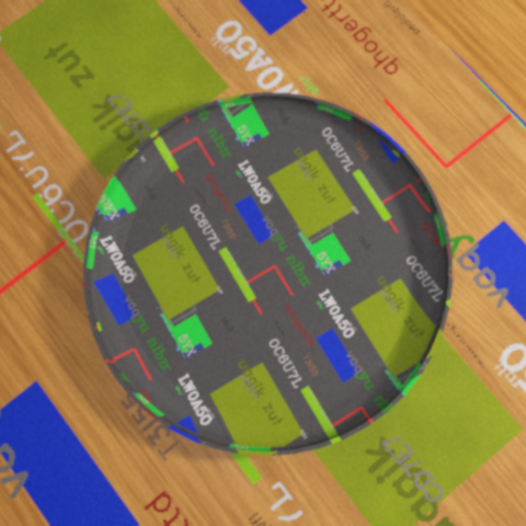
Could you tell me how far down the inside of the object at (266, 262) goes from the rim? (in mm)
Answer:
about 10 mm
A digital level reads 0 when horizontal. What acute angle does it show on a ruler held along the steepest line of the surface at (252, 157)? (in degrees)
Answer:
about 0°
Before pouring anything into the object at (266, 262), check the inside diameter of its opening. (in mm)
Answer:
about 167 mm
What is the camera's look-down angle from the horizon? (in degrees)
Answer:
about 78°
